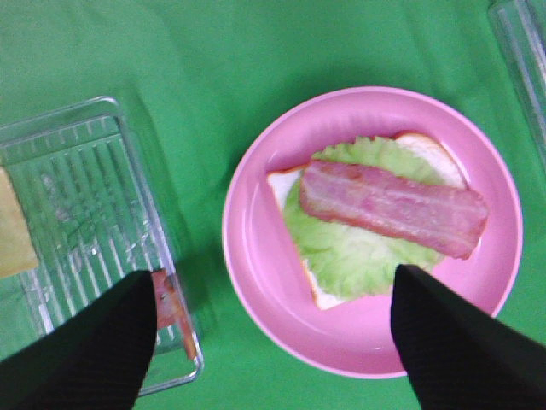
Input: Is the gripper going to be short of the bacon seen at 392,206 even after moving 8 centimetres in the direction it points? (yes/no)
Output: yes
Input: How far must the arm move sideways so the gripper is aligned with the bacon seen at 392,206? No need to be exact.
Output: It's 9 centimetres right.
